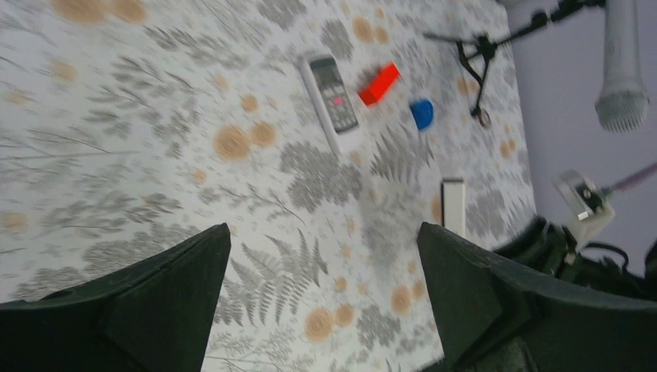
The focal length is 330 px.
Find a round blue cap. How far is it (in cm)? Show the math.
Location: (421, 113)
Endpoints: (418, 100), (428, 125)
Span in the image = √((428 − 418)² + (125 − 100)²) = 27 px
Actual span ≈ 4.5 cm
Depth = focal length × actual span ÷ span in the image = 330 × 4.5 ÷ 27 = 55.0 cm
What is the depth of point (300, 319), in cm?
39.2
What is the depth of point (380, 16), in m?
0.540
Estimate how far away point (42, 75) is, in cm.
27.8
